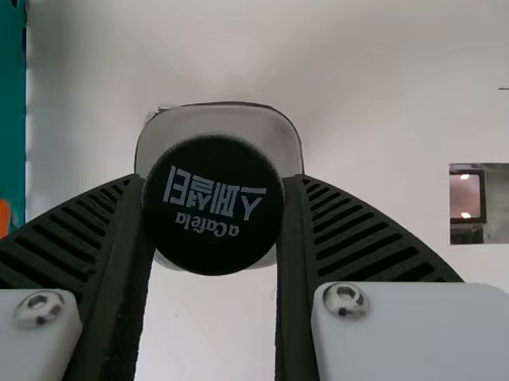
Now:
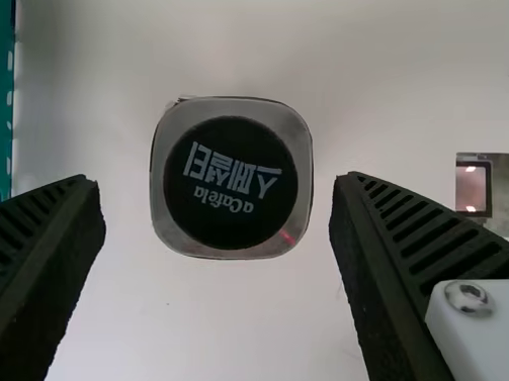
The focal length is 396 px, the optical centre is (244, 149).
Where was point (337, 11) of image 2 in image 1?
[331, 31]
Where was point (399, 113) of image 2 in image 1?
[393, 126]
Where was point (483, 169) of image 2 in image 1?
[476, 176]
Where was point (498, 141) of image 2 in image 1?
[489, 151]
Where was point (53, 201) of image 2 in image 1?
on the gripper
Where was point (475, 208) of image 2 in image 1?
[469, 215]
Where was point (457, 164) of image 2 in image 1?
[451, 172]
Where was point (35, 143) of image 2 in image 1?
[47, 163]
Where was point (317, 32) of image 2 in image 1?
[312, 51]
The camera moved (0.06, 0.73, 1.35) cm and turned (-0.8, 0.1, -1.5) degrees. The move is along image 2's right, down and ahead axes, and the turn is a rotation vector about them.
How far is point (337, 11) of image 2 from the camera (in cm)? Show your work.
Match in image 1: (331, 31)
Lens distortion: small
Corrected for the turn = (331, 31) rotated by (0.8, -0.1, 1.5) degrees = (334, 27)
Disparity in y = 27 − 11 = 16 px
Pixels from centre = 27 − 149 = -122 px
Depth = (focal length × move down − pixels from centre × move ahead) / disparity = (396 × 0.73 − (-122) × 1.35) / 16 = (289.08 − (-164.7)) / 16 = 453.78 / 16 = 28.4 cm
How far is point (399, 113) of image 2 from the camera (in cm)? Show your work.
Match in image 1: (393, 126)
Lens distortion: small
Corrected for the turn = (393, 126) rotated by (0.8, -0.1, 1.5) degrees = (393, 124)
Disparity in y = 124 − 113 = 11 px
Pixels from centre = 124 − 149 = -25 px
Depth = (focal length × move down − pixels from centre × move ahead) / disparity = (396 × 0.73 − (-25) × 1.35) / 11 = (289.08 − (-33.75)) / 11 = 322.83 / 11 = 29.3 cm
